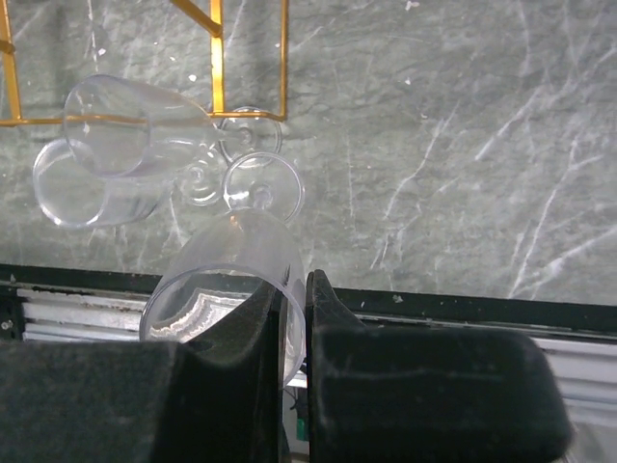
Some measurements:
> Find the distance between pixel (341,219) and the camera. Use cm. Leave out the unit.
39.9
> How far apart are pixel (342,145) and pixel (341,219) in real space, point to point? Use cm. Leave out the unit.
7.6
> What is the distance between the camera and pixel (357,66)? Use cm. Leave out the unit.
36.6
> how far away is pixel (374,172) from pixel (357,66)
Use cm. Leave out the unit.
10.4
> I'm trying to figure out how much farther back pixel (174,202) is than pixel (459,38). Any idea? Use cm. Leave out the unit.
8.8
